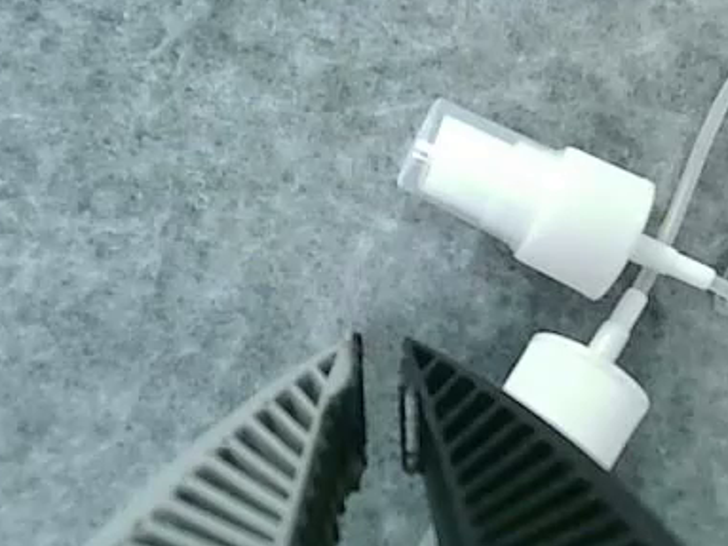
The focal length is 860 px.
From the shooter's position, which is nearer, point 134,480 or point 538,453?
point 538,453

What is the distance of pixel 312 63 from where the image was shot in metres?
0.155

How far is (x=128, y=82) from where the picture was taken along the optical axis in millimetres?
155

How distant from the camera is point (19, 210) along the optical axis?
0.491ft

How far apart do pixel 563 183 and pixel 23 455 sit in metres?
0.097

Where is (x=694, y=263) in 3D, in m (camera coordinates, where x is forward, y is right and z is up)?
(0.144, 0.058, 0.002)

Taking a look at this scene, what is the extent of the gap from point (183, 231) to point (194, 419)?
0.104 feet

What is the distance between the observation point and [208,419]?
14.6 centimetres

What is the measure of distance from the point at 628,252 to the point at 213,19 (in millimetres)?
83

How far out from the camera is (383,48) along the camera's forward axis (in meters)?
0.157

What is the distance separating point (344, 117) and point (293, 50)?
0.59 inches

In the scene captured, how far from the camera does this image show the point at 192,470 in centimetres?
10.9

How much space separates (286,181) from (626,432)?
0.236ft

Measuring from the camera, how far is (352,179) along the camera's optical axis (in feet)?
0.500

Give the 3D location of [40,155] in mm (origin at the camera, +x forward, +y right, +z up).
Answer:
(151, -54, 20)

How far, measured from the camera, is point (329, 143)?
15.3 centimetres

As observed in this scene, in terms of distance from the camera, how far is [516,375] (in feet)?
0.460

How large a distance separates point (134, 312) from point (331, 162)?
0.042 metres

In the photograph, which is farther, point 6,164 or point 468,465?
point 6,164

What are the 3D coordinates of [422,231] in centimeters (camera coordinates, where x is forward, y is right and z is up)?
(15.1, 1.0, 0.7)

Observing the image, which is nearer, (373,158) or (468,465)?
(468,465)
